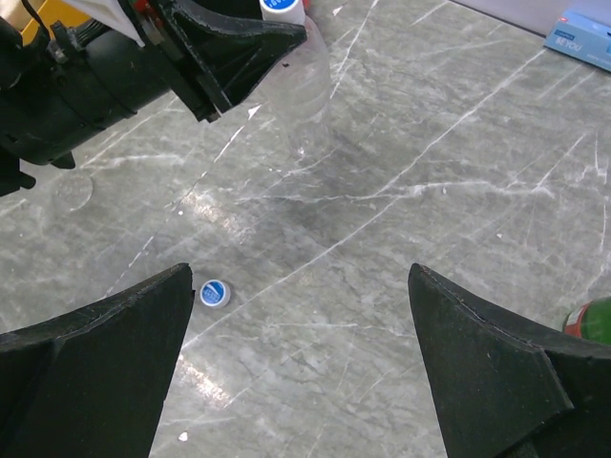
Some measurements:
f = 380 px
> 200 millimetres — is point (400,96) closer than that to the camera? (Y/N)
N
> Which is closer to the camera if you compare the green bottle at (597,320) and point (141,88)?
point (141,88)
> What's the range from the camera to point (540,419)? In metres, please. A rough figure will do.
0.06 metres
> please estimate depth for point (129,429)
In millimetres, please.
100 millimetres
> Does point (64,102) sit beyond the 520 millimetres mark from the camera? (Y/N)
N
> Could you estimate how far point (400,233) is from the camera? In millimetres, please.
420 millimetres
